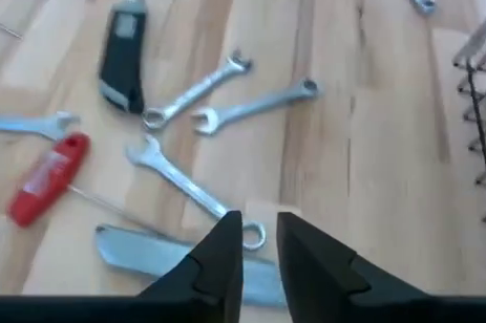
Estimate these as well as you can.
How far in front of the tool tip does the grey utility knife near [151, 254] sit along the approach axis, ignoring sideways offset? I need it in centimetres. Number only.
9
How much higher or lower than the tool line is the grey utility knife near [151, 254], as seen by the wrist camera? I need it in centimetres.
down by 7
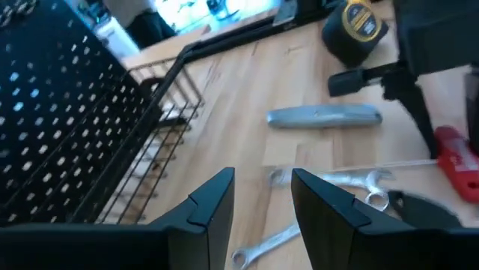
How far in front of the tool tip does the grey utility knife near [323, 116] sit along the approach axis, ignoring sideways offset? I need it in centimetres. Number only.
20
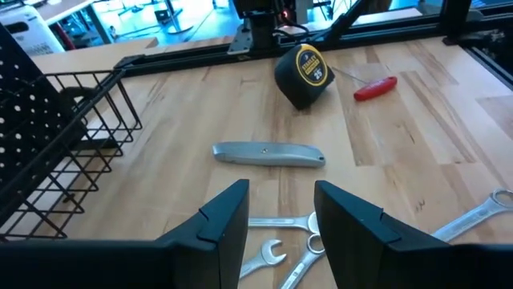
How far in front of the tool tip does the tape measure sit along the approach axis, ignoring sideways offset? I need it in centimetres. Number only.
29
